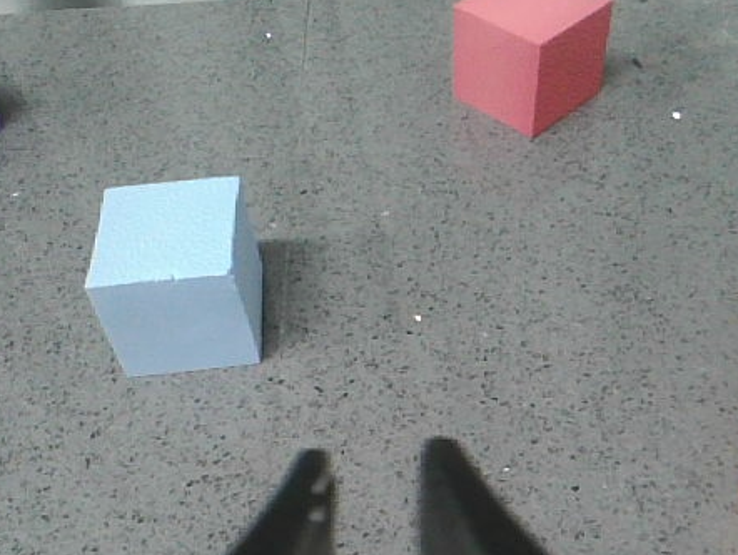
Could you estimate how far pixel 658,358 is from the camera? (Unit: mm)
Around 353 millimeters.
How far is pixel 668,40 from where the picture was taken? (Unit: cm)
Pixel 668,40 sits about 51.2 centimeters away.
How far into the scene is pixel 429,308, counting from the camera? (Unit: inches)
Somewhere near 15.0 inches.
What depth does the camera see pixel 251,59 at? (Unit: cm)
Approximately 53.3 centimeters.
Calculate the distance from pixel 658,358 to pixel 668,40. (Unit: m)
That's roughly 0.249 meters.
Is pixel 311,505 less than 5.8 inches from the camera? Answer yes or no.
yes
